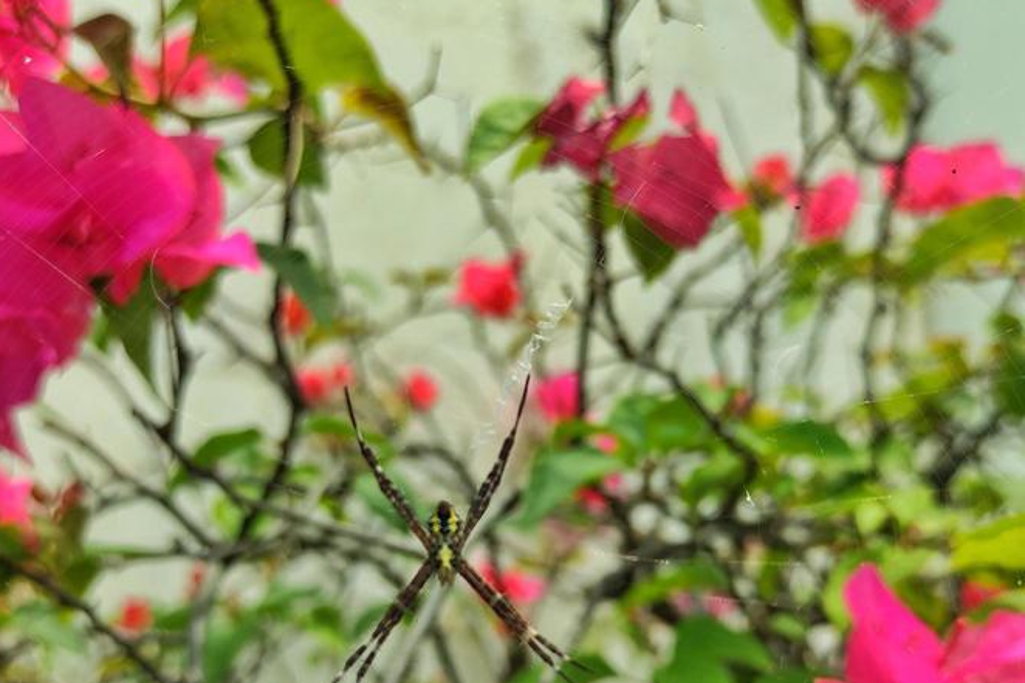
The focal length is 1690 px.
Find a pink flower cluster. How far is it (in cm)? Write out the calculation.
Location: (635, 168)
Opposite edges: (547, 104), (725, 208)
Size in pixels = √((725 − 547)² + (208 − 104)²) = 206 px
Actual size ≈ 4.0 cm
Depth = focal length × actual size ÷ size in pixels = 1690 × 4.0 ÷ 206 = 32.8 cm
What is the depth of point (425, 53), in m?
0.38
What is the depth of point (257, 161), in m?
0.33
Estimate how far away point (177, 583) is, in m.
0.44
